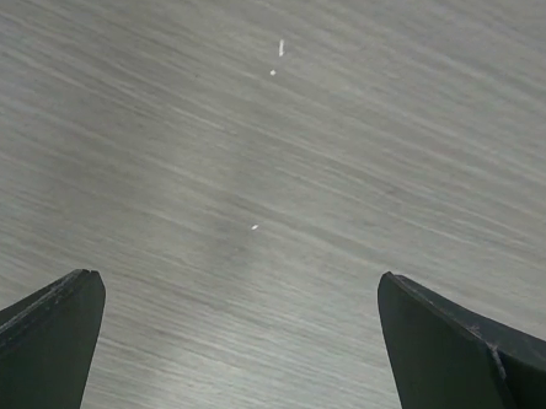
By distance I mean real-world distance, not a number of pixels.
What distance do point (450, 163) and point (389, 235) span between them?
68mm

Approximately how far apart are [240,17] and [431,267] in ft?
0.688

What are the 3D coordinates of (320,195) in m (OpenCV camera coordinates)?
(0.031, -0.005, 0.320)

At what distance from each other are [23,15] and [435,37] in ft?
0.891

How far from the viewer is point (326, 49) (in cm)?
32.9

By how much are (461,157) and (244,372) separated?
0.686 ft

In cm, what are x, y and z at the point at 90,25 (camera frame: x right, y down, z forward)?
(-11.3, -11.1, 29.6)

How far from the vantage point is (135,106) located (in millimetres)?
299

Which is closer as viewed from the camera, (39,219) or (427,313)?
(427,313)

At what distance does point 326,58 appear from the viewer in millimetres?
328

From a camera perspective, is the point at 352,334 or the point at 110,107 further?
the point at 352,334

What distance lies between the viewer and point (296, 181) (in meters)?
0.317

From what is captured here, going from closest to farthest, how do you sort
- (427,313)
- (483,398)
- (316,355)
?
1. (483,398)
2. (427,313)
3. (316,355)

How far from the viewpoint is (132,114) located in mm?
298

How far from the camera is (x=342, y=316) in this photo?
1.040ft

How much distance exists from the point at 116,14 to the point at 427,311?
27.2 cm

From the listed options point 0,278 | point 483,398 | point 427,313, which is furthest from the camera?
point 0,278

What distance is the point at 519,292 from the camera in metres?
0.346

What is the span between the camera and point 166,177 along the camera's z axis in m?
0.299

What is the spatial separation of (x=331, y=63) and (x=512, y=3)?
149 millimetres

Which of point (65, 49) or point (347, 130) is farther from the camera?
point (347, 130)

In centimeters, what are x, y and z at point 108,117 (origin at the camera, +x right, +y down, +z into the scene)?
(-10.1, -5.4, 29.4)

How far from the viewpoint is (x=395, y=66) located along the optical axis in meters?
0.339
